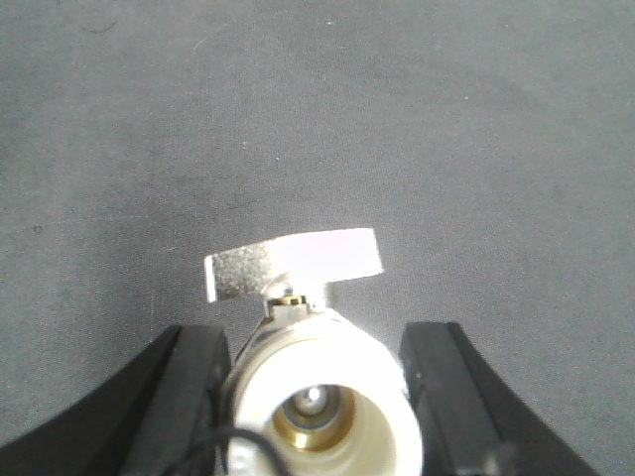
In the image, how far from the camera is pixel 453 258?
44.2cm

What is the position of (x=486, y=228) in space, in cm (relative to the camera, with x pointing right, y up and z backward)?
(16.6, -1.1, -45.3)

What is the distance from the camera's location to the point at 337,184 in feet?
1.552

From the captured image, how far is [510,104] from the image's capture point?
1.668 ft

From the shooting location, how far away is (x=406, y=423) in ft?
0.288

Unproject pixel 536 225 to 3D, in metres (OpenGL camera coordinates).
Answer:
(0.211, -0.009, -0.452)

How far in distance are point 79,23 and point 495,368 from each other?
1.847 ft

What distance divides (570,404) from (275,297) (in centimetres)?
36.0

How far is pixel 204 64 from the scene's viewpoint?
537 mm

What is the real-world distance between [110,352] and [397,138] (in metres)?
0.330

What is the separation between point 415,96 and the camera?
515mm

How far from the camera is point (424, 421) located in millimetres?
88

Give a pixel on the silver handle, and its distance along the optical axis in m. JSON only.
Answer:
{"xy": [293, 262], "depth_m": 0.127}

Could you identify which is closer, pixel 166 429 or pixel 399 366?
pixel 166 429

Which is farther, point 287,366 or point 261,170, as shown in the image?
point 261,170

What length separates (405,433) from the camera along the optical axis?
8.8 centimetres

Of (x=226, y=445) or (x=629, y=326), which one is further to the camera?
(x=629, y=326)
